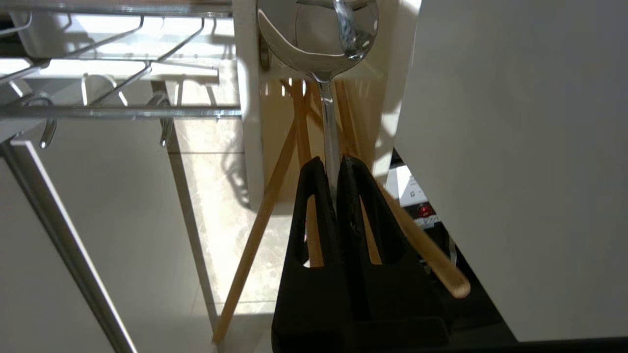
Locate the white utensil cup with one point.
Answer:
(249,122)

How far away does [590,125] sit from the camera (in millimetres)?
140

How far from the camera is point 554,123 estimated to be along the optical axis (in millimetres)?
159

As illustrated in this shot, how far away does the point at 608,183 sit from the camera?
5.42 inches

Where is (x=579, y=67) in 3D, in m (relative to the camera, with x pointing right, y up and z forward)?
(0.120, 0.052, 0.144)

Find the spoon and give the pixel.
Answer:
[331,132]

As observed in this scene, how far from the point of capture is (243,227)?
945 millimetres

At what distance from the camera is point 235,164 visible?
83.5cm

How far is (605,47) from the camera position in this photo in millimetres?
132

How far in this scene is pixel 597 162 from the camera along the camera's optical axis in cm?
13.9

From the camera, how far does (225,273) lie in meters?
1.031
